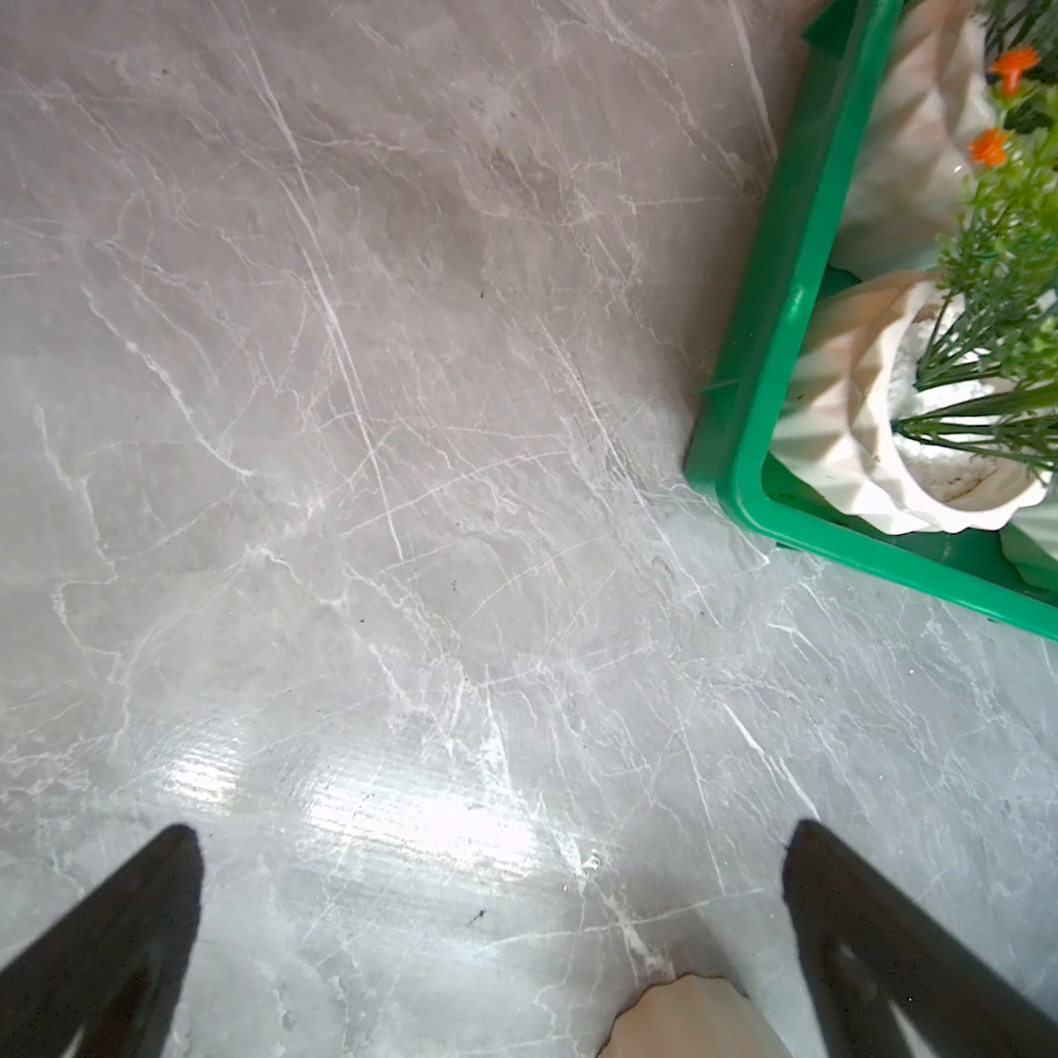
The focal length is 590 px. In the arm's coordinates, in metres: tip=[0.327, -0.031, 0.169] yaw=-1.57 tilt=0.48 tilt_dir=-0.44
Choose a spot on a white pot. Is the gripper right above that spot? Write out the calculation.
White pot: pixel (934, 112)
Where the gripper would land: (418, 633)
Gap right in the picture ≈ 0.167 m
Gap up in the picture ≈ 0.174 m
Picture right, in the arm's axes = (cos(yaw), sin(yaw)) = (cos(-1.57), sin(-1.57)) = (0.001, -1.000)
Picture up, in the arm's axes = (-sin(yaw), cos(yaw)) = (1.000, 0.001)
Move = gap right × picture right + gap up × picture up = 0.167 × (0.001, -1.000) + 0.174 × (1.000, 0.001) = (0.174, -0.167) m
Goal = tip + move = (0.327, -0.031) + (0.174, -0.167) = (0.501, -0.198) m
Length of the move = √(0.174² + (-0.167)²) = 0.241 m
Lined up (within 0.02 m)? 0.241 ≥ 0.02, so no
